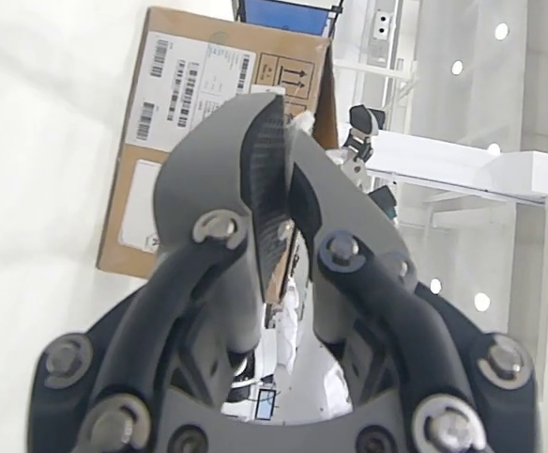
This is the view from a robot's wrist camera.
**The spot at pixel column 54, row 60 closer than the spot at pixel column 210, row 84? (yes/no)**
Yes

**Of the spot at pixel column 411, row 28 and the spot at pixel column 101, row 74, which has the smaller depth? Reply in plain English.**
The spot at pixel column 101, row 74, it seems.

**From where this photo was taken, how far away is the spot at pixel column 114, row 70, in meters? Reply in plain English.**
That's 0.334 m.

**Give me the depth of the spot at pixel column 68, row 186. I need it in meters. Reply in plain English.**
The camera is 0.309 m from the spot at pixel column 68, row 186.

**distance from camera to the spot at pixel column 102, row 46, in meters? Reply in plain English.**
Its depth is about 0.304 m.

